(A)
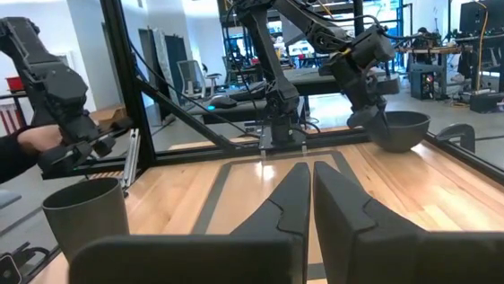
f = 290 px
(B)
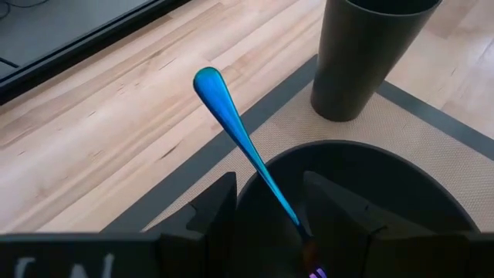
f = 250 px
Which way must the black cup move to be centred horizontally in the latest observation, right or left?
left

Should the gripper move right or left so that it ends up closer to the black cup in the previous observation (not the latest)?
left

